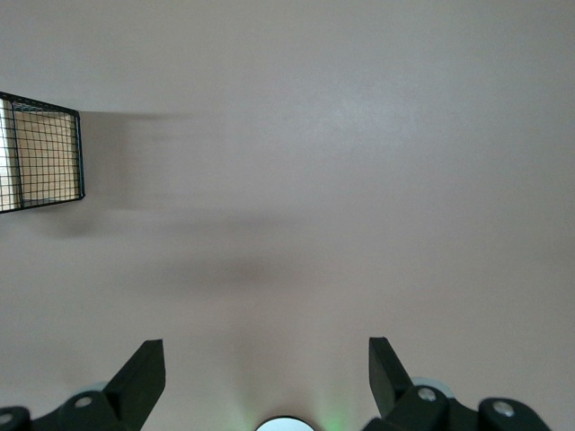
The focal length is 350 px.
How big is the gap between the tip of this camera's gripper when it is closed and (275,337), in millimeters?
546

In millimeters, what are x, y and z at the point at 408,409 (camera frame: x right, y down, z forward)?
(34, 55, 98)

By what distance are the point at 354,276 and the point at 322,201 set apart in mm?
153

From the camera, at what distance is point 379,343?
13.8 centimetres

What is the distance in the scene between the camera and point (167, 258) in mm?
660

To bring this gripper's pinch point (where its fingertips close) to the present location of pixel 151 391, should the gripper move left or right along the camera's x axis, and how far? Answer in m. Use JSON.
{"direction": "left", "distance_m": 0.044}

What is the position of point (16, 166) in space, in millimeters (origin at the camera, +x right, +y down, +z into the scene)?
(-407, -75, 512)

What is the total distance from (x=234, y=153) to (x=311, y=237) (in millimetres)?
205

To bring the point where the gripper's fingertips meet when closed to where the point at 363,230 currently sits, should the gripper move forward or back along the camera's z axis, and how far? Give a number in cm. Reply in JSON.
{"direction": "forward", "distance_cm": 47.3}

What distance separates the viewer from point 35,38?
597 millimetres

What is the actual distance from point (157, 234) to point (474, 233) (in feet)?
1.924

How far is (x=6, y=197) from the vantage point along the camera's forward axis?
1.641 ft

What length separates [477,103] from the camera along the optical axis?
0.591 m

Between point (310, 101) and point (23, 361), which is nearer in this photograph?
point (310, 101)

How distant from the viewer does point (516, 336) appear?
26.06 inches

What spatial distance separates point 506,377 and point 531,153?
43.3 centimetres

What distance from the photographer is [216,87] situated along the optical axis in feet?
1.977

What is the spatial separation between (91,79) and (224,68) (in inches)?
9.34

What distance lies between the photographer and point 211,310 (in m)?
0.675

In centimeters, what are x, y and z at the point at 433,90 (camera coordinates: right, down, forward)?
(24.5, -21.7, 59.0)

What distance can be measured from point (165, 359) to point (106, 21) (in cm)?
63.6

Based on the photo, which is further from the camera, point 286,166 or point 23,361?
point 23,361

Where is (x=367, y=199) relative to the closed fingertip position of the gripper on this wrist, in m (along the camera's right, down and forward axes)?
(0.150, -0.091, 0.463)

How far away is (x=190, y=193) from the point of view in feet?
2.089
